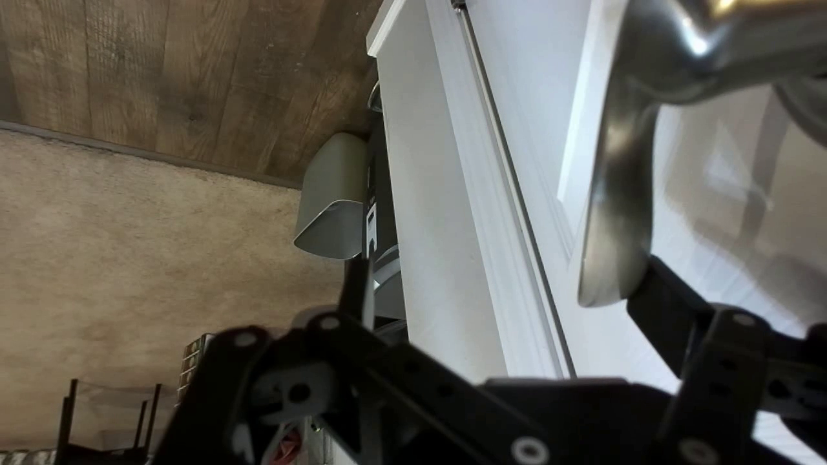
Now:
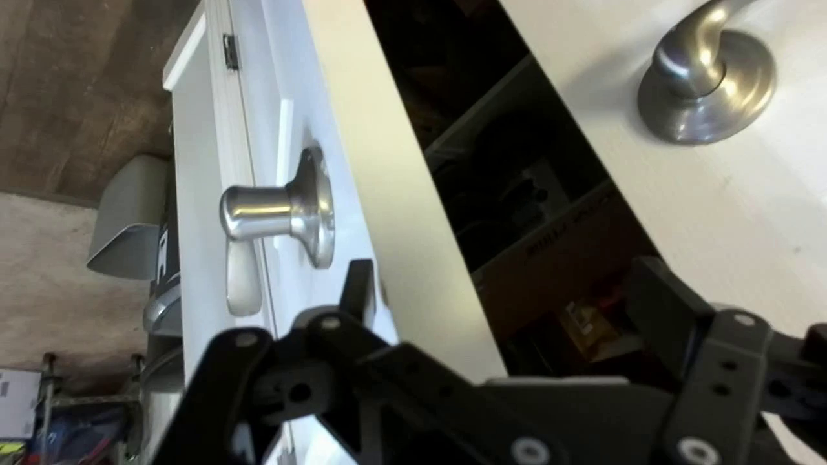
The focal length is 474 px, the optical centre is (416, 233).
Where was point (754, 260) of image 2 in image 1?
out of view
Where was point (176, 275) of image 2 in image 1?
[391, 249]
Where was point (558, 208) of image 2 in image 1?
out of view
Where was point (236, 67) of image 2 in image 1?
[464, 5]
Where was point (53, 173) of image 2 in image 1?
[264, 154]
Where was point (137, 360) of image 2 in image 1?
hidden
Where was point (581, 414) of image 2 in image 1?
on the gripper
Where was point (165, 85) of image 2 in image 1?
[370, 52]
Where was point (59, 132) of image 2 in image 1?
[271, 112]
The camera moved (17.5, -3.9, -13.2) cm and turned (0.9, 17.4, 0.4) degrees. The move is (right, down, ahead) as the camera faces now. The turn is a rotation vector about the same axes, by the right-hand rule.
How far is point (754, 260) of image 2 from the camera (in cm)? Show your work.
In image 1: out of view, so can't triangulate
Depth: about 23.4 cm
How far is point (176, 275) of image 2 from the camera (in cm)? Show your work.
In image 1: (391, 249)
Lens distortion: small
Corrected for the turn = (391, 249) rotated by (-0.9, -17.4, -0.4) degrees = (240, 259)
Disparity in x = 240 - 176 = 64 px
Pixels from centre = 240 - 416 = -176 px
Depth = (focal length * move right - pixels from centre * move ahead) / disparity = (474 * 17.5 - (-176) * (-13.2)) / 64 = (8295 - 2323.2) / 64 = 5971.8 / 64 = 93.3 cm
